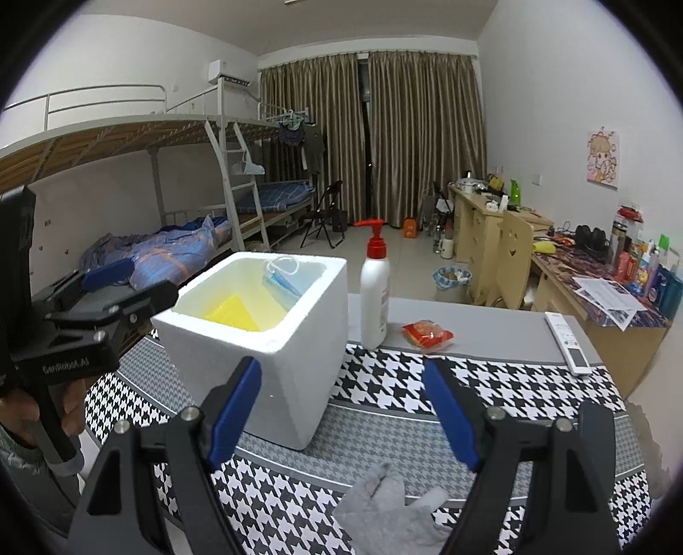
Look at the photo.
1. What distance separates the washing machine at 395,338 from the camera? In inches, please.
This photo doesn't show any washing machine.
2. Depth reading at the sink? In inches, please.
I don't see the sink anywhere in the frame.
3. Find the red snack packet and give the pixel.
427,333
